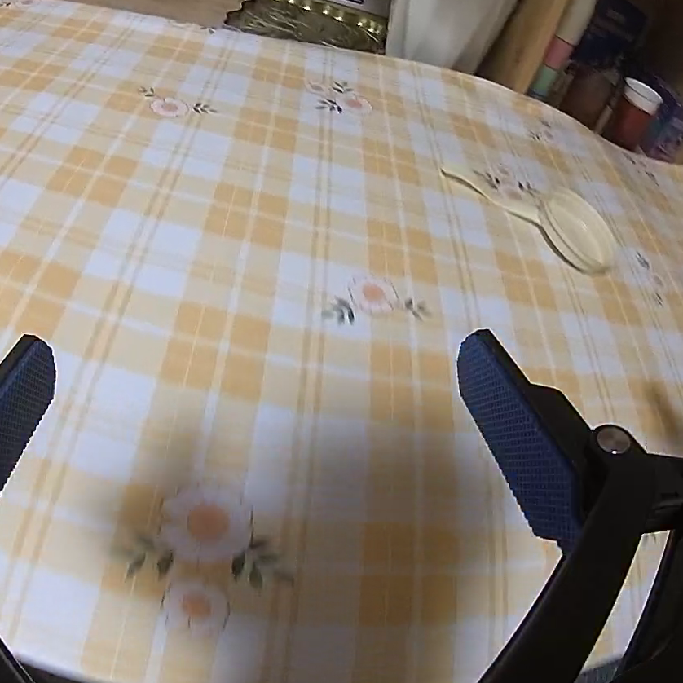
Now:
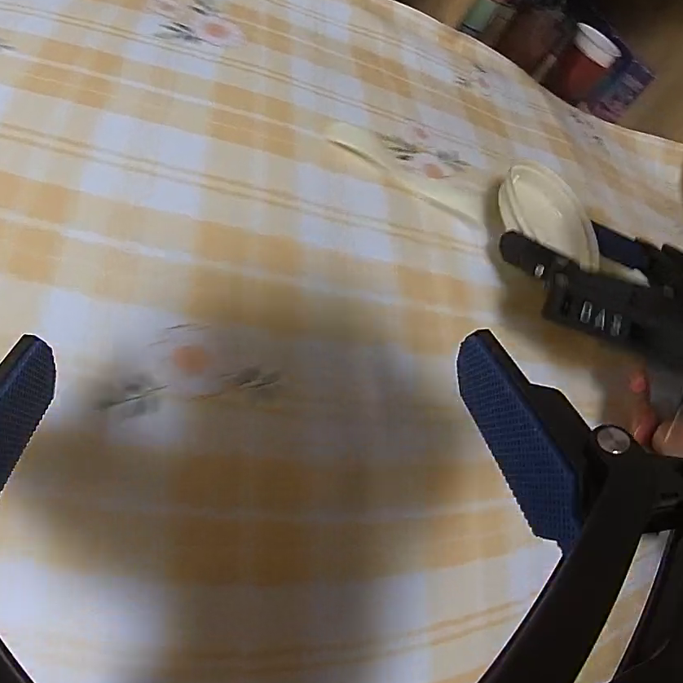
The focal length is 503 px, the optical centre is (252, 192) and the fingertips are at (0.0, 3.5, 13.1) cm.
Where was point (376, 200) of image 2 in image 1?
[477, 212]
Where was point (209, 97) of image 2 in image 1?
[359, 146]
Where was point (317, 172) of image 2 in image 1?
[435, 194]
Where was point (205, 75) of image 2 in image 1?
[353, 133]
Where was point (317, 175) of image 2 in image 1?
[435, 196]
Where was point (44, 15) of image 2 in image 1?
[233, 91]
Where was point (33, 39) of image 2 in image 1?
[231, 107]
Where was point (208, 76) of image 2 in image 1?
[355, 133]
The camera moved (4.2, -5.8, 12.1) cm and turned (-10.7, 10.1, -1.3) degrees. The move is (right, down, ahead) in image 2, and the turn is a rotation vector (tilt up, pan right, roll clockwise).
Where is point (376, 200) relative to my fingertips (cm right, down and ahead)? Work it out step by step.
Same point in image 1: (477, 212)
Lens distortion: large, but it mostly cancels out here
Without the rotation = (477, 212) rotated by (10.7, -10.1, 1.3) degrees = (379, 123)
Shift in y = 123 − 200 = -77 px
Pixels from centre = 123 − 192 = -69 px
Depth = (focal length × move down − pixels from centre × move ahead) ÷ shift = (503 × (-5.8) − (-69) × 12.1) ÷ (-77) = (-2917.4 − (-834.9)) ÷ (-77) = -2082.5 ÷ (-77) = 27.0 cm
Right of the camera ≈ 6.8 cm
Down from the camera ≈ 0.5 cm
From the fingertips = (right, down, depth) − fingertips = (6.8, 0.5, 27.0) − (0.0, 3.5, 13.1) = (6.8, -3.0, 13.9) cm
Between the fingers? no
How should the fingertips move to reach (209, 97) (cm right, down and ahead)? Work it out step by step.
Same point in image 1: (359, 146)
Lens distortion: small
Without the rotation = (359, 146) rotated by (10.7, -10.1, 1.3) degrees = (273, 52)
Shift in x = 273 − 209 = 64 px
Pixels from centre = 273 − 252 = 21 px
Depth = (focal length × move right − pixels from centre × move ahead) ÷ shift = (503 × 4.2 − 21 × 12.1) ÷ 64 = (2112.6 − 254.1) ÷ 64 = 1858.5 ÷ 64 = 29.0 cm
Right of the camera = (x − centre x) × depth ÷ focal length = (209 − 252) × 29.0 ÷ 503 = -2.5 cm
Down from the camera = (y − centre y) × depth ÷ focal length = (97 − 192) × 29.0 ÷ 503 = -5.5 cm
From the fingertips = (right, down, depth) − fingertips = (-2.5, -5.5, 29.0) − (0.0, 3.5, 13.1) = (-2.5, -9.0, 15.9) cm
Between the fingers? no
